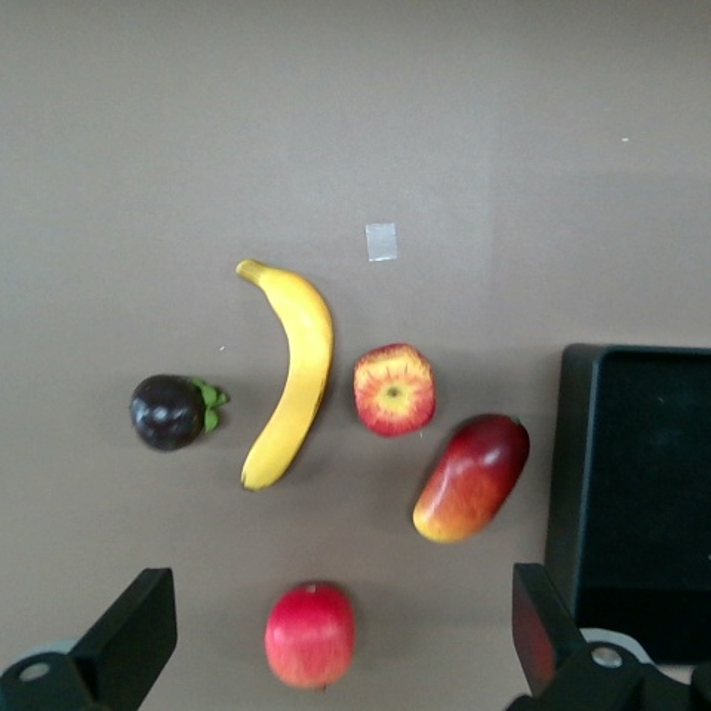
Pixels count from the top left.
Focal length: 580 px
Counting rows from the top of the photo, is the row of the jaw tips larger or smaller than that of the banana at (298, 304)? Larger
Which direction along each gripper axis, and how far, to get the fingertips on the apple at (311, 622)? 4.9 cm to the left, 17.5 cm down, 28.5 cm forward
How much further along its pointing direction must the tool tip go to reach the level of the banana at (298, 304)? About 29.9 cm
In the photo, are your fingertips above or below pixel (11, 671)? Above
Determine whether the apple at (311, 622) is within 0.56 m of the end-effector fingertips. Yes
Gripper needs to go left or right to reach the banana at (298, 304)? Left
